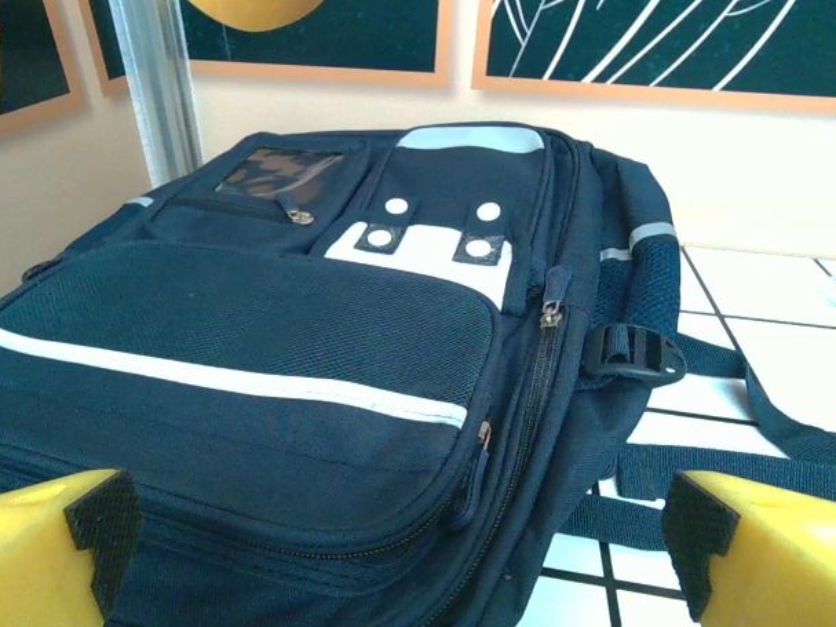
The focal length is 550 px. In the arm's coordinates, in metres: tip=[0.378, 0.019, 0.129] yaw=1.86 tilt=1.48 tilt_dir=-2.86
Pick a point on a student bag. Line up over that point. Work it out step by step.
Student bag: at (299, 338)
Going straight down, the gripper lands: below the picture
Error right in the picture ≈ -0.040 m
Error up in the picture ≈ 0.126 m
Picture right, in the arm's axes = (cos(yaw), sin(yaw)) = (cos(1.86), sin(1.86)) = (-0.285, 0.958)
Picture up, in the arm's axes = (-sin(yaw), cos(yaw)) = (-0.958, -0.285)
Move = error right × picture right + error up × picture up = -0.040 × (-0.285, 0.958) + 0.126 × (-0.958, -0.285) = (-0.109, -0.074) m
Goal = tip + move = (0.378, 0.019) + (-0.109, -0.074) = (0.269, -0.055) m
Length of the move = √((-0.109)² + (-0.074)²) = 0.132 m
Already lined up (within 0.02 m)? 0.132 ≥ 0.02, so no
